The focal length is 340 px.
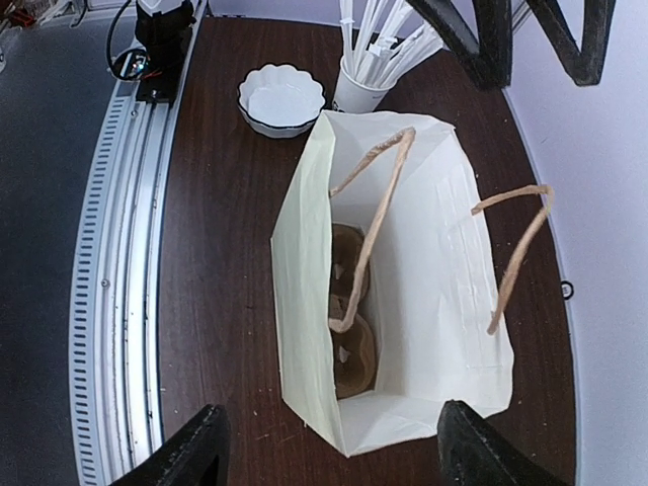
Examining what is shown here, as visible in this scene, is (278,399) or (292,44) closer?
(278,399)

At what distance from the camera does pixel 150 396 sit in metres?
0.357

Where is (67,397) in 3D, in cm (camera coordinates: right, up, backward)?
(-33.8, -20.3, -32.2)

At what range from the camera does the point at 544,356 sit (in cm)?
50.7

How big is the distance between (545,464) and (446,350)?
0.467 meters

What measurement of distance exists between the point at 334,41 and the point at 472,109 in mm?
323

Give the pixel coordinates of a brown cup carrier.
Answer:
(349,314)

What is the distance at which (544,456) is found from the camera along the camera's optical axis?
1.468 ft

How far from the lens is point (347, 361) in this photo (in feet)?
1.402

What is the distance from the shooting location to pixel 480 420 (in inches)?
2.95

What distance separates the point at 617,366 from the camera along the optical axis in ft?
1.464

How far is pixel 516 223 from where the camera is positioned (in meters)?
0.583

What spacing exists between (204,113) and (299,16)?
1.202ft

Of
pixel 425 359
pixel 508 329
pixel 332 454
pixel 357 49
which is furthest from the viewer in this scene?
pixel 508 329

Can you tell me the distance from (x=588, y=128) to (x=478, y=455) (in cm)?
71.5

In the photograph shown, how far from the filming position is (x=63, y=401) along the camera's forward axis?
31.8cm

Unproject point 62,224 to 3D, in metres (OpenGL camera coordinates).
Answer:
(-0.381, 0.023, -0.388)

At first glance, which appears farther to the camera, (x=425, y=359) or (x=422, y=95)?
(x=422, y=95)
